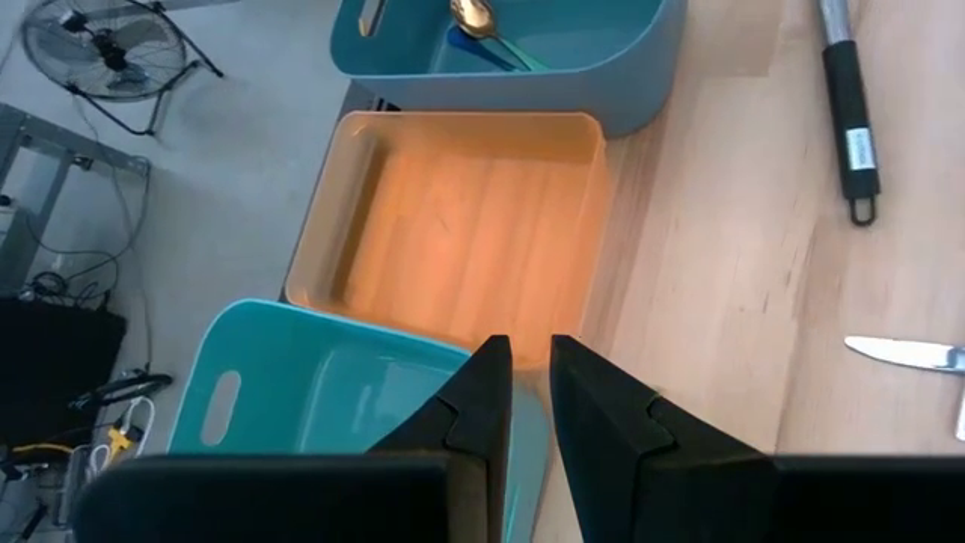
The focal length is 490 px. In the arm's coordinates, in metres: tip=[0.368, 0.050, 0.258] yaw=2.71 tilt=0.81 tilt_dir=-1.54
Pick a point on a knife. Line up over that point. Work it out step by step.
Knife: pixel (920, 355)
Where the gripper would land: (665, 425)
Offset right in the picture ~ 0.148 m
Offset up in the picture ~ 0.035 m
Picture right, in the arm's axes = (cos(yaw), sin(yaw)) = (cos(2.71), sin(2.71)) = (-0.908, 0.418)
Picture up, in the arm's axes = (-sin(yaw), cos(yaw)) = (-0.418, -0.908)
Move = offset right * picture right + offset up * picture up = 0.148 * (-0.908, 0.418) + 0.035 * (-0.418, -0.908) = (-0.149, 0.030) m
Goal = tip + move = (0.368, 0.050) + (-0.149, 0.030) = (0.219, 0.080) m
Distance to move = sqrt((-0.149)**2 + 0.030**2) = 0.152 m
Lined up to begin with (within 0.02 m)? 0.152 >= 0.02, so no
